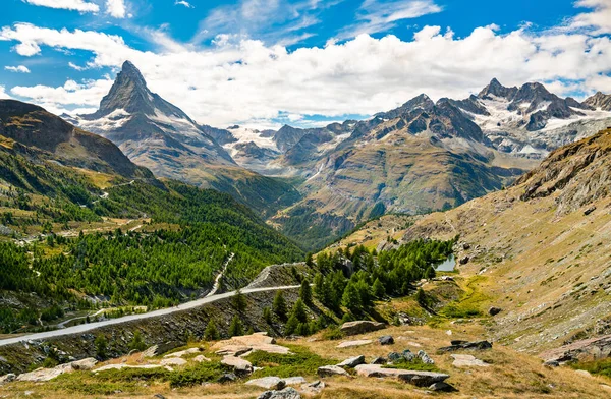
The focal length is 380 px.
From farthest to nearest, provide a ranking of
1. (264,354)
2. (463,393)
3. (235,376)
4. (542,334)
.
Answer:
(542,334), (264,354), (235,376), (463,393)

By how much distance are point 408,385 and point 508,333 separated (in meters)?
45.4

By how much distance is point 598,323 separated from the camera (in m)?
50.9

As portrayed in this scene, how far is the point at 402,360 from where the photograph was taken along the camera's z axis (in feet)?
140

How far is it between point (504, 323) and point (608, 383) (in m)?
45.9

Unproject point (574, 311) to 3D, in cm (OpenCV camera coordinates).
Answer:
(4380, 1830, 6219)

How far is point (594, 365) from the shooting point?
4059cm

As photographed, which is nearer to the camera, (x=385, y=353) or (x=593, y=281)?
(x=385, y=353)

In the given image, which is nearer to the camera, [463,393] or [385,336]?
[463,393]

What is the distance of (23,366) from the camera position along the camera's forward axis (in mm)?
56969

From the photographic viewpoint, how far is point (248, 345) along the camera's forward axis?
53406 millimetres

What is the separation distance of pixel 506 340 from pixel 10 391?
68707mm

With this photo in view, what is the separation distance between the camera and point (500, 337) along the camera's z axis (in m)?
69.2

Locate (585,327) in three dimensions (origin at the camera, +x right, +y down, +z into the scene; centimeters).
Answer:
(3794, 1735, 5191)

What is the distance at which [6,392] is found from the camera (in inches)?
1344

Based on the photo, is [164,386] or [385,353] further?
[385,353]

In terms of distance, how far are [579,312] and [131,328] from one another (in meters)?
79.3

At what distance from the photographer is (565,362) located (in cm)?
4406

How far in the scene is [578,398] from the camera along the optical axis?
3222cm

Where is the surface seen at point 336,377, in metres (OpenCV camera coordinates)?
(2.99, 17.13, 36.88)

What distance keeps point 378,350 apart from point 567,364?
69.9 feet

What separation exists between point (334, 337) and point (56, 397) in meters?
41.3

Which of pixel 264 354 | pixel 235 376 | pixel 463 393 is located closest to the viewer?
pixel 463 393
